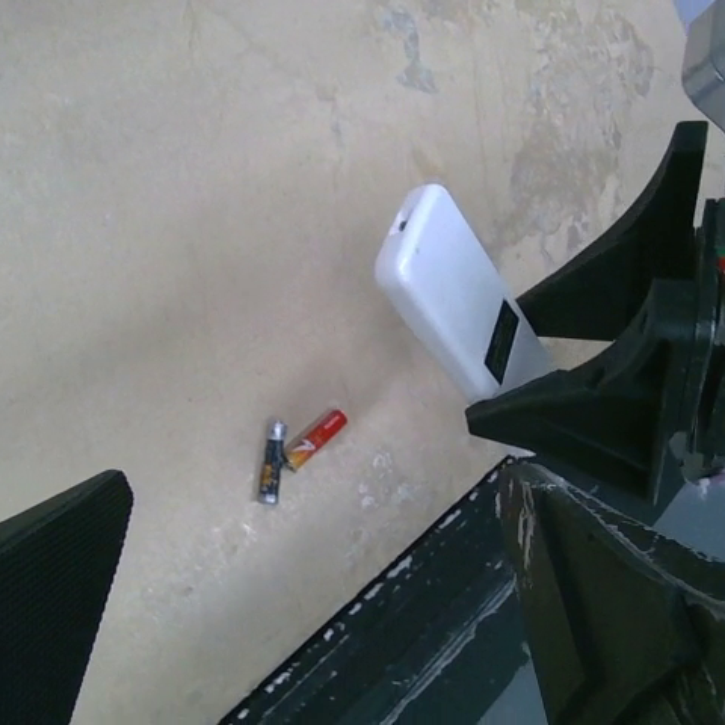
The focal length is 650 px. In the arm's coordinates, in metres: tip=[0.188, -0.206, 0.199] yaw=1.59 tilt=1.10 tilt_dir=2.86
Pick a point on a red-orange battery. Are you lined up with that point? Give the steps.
Red-orange battery: at (301, 449)
Where the gripper would land if lowered vertically: (138, 479)
Offset right in the picture ≈ 0.082 m
Offset up in the picture ≈ 0.016 m
Picture right, in the arm's axes = (cos(yaw), sin(yaw)) = (cos(1.59), sin(1.59)) = (-0.019, 1.000)
Picture up, in the arm's axes = (-sin(yaw), cos(yaw)) = (-1.000, -0.019)
Move = offset right × picture right + offset up × picture up = 0.082 × (-0.019, 1.000) + 0.016 × (-1.000, -0.019) = (-0.018, 0.082) m
Target = tip + move = (0.188, -0.206) + (-0.018, 0.082) = (0.170, -0.124) m
Distance to move = √((-0.018)² + 0.082²) = 0.084 m
Lined up (within 0.02 m)? 0.084 ≥ 0.02, so no
